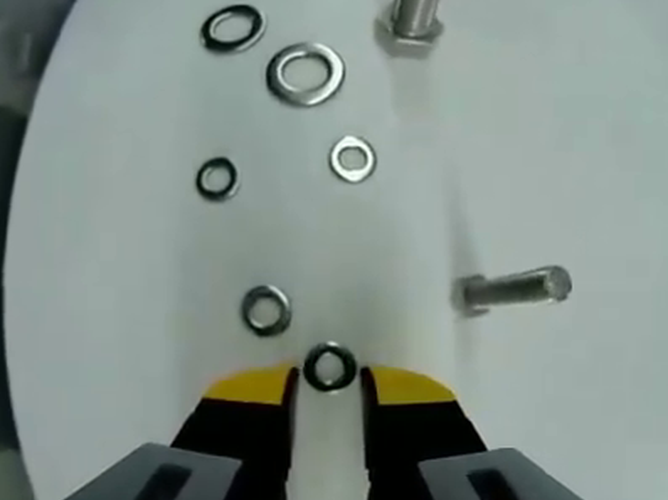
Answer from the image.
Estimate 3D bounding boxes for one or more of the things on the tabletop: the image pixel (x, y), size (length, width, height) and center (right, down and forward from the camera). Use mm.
- silver metal bolt: [473, 295], [14, 11, 61], [53, 14, 104] mm

